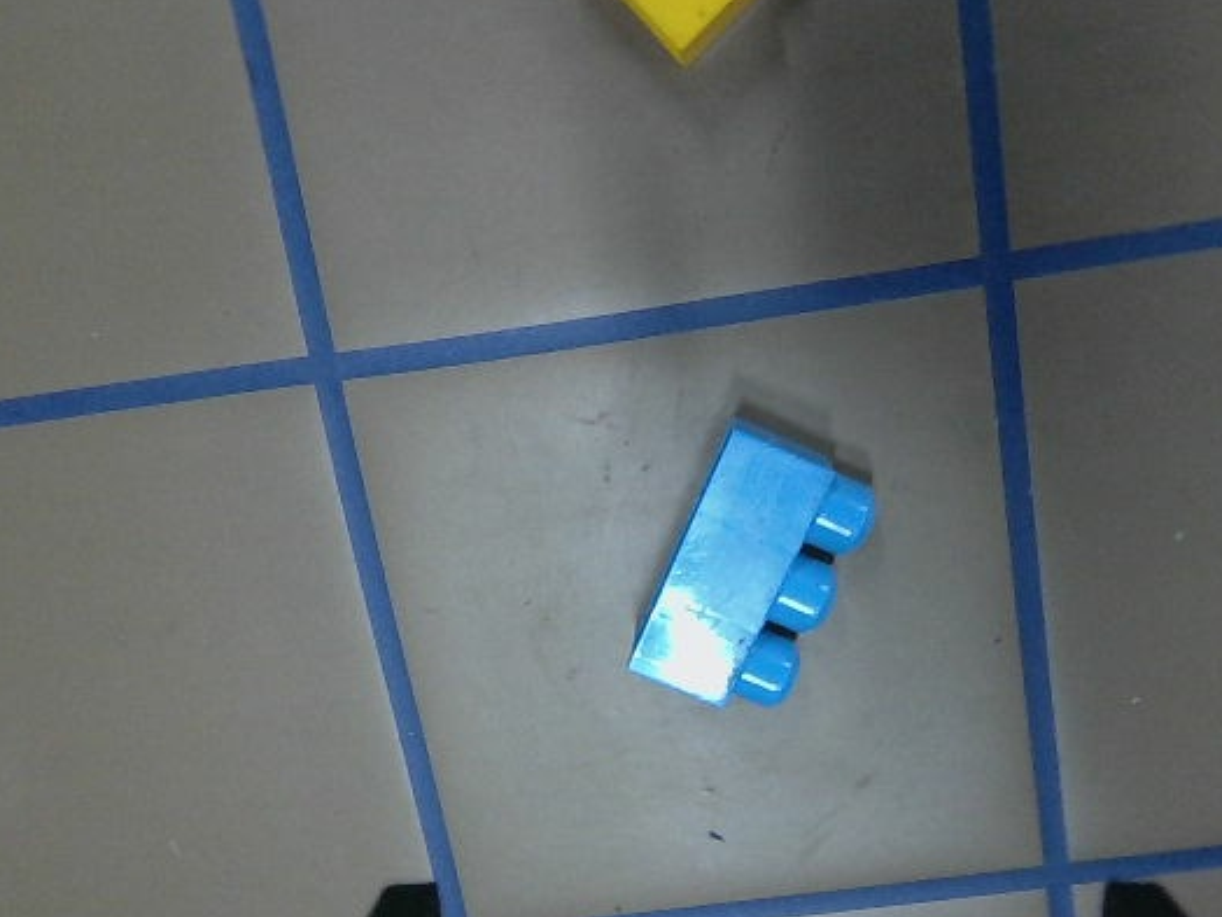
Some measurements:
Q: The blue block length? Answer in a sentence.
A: It's 0.094 metres long.
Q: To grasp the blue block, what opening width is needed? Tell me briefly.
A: Roughly 0.057 metres.
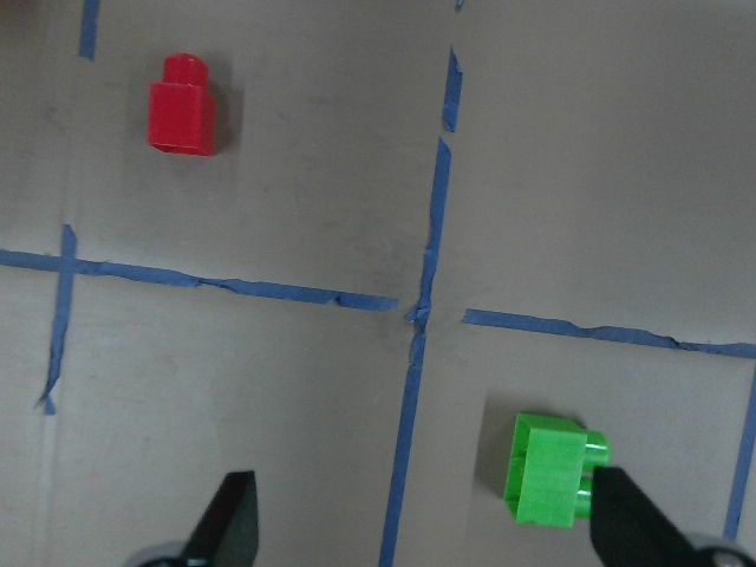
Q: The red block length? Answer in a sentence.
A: It's 0.060 metres long.
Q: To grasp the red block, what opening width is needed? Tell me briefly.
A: Roughly 0.038 metres.
